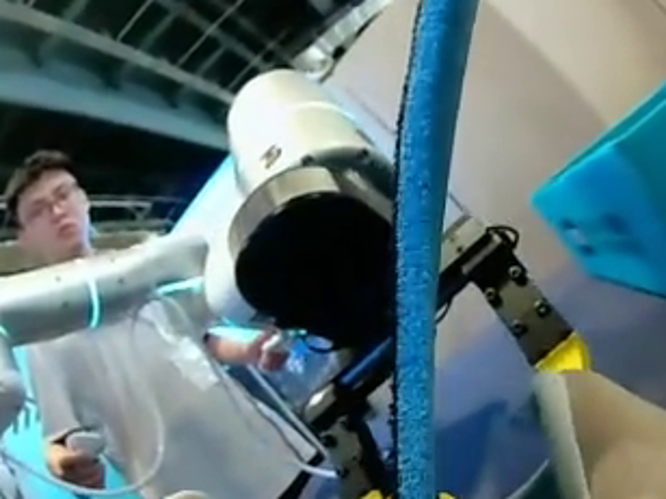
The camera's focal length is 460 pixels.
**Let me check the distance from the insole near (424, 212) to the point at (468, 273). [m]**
0.136 m

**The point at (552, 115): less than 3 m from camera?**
yes

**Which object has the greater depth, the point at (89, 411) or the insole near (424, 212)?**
My answer is the point at (89, 411).

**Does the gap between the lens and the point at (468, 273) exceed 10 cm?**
yes

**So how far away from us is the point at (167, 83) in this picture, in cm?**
581.6 cm.

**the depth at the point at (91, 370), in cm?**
It's 79.9 cm away.

